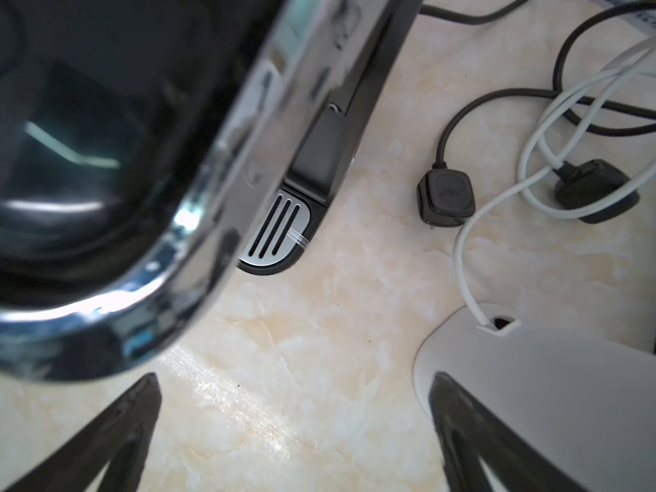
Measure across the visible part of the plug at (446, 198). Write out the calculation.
True size ~ 4.8 cm
Opposite edges: (446, 168), (446, 226)
Apparent size = 226 - 168 = 58 px
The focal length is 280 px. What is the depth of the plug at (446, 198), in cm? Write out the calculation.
Distance from the camera = focal length * true size / apparent size = 280 * 4.8 / 58 = 23.2 cm
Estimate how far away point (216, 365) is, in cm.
26.8
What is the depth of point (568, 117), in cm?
26.6
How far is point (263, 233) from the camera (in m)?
0.254
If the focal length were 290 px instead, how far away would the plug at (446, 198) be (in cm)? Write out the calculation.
Distance from the camera = focal length * true size / apparent size = 290 * 4.8 / 58 = 24.0 cm
